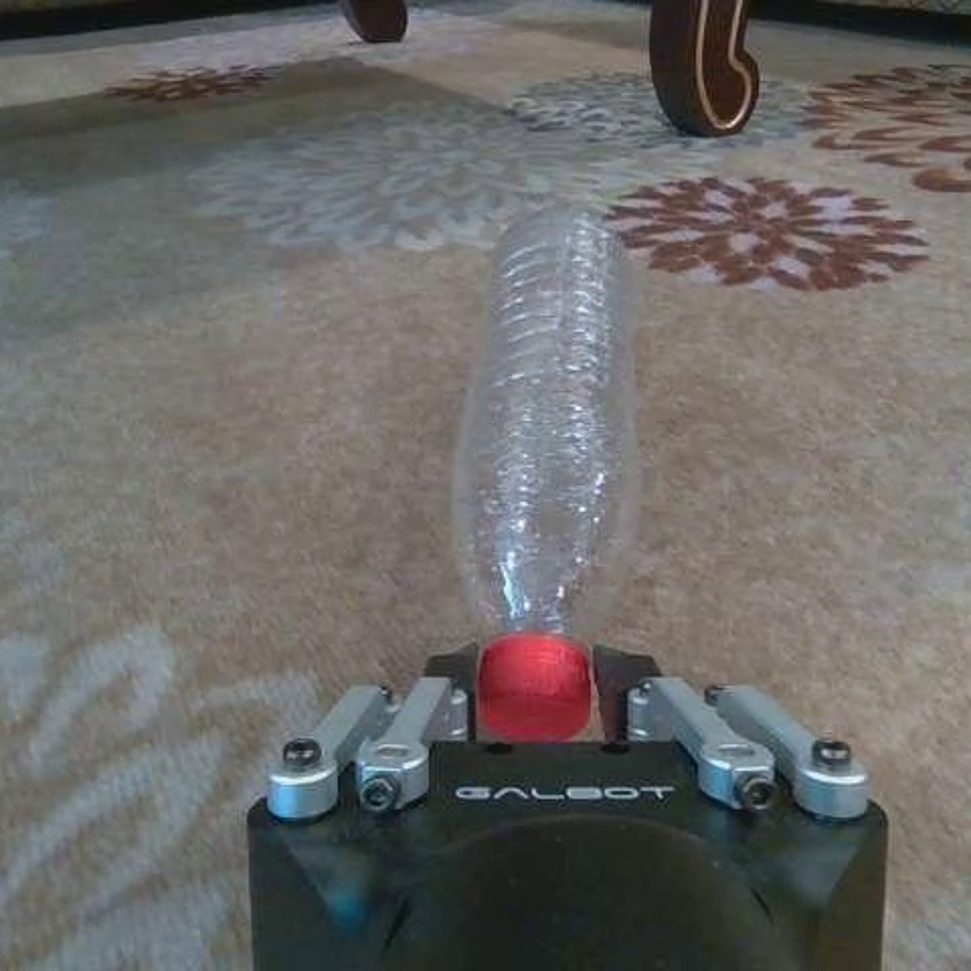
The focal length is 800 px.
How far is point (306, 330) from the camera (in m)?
0.44
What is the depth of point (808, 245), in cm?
51.4
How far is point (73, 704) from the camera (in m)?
0.25
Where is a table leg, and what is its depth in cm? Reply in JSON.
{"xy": [704, 61], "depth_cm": 68.0}
